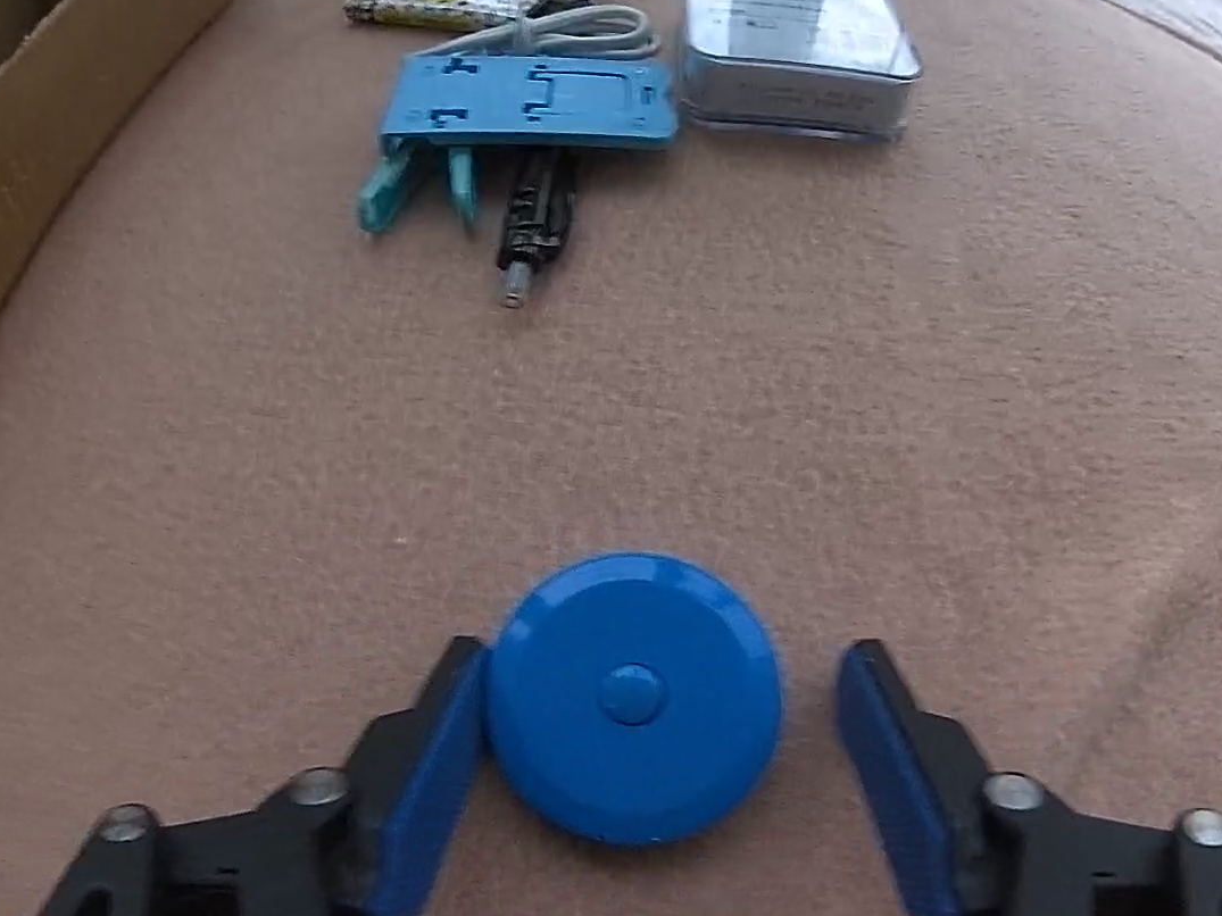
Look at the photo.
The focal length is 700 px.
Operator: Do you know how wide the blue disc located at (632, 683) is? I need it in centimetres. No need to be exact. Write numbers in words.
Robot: five centimetres
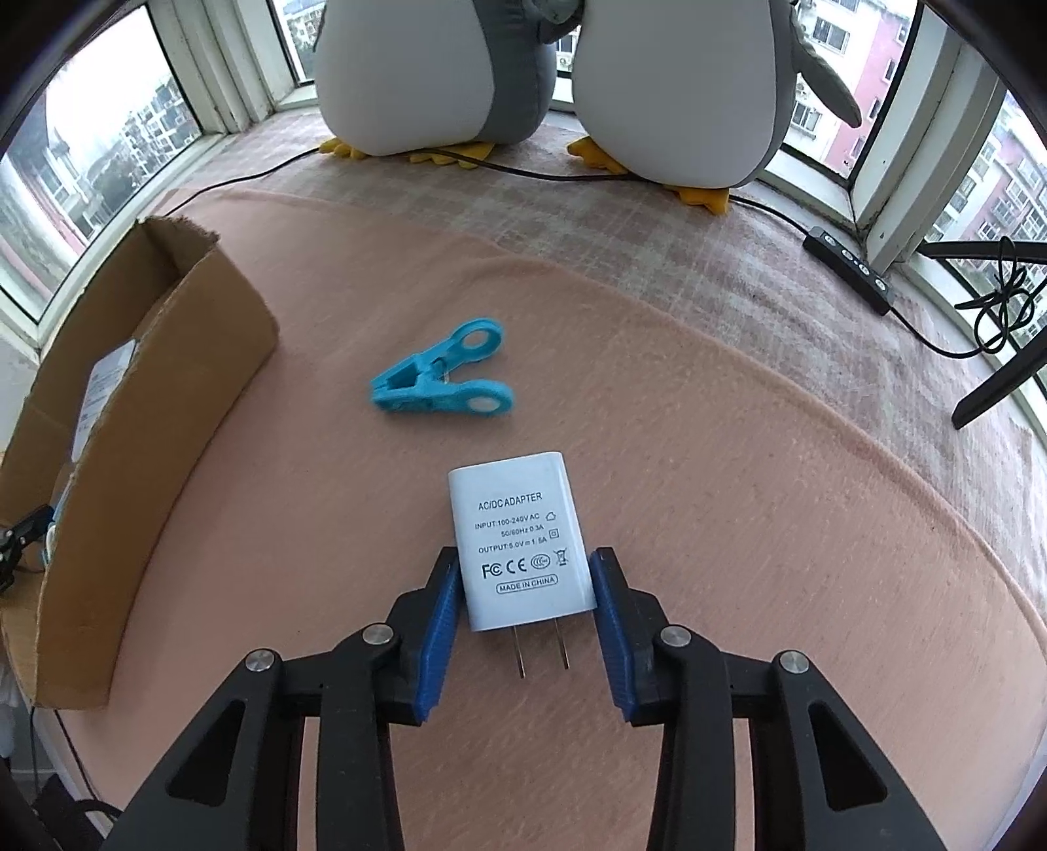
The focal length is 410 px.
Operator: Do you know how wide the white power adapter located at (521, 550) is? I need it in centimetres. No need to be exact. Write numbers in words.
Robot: three centimetres
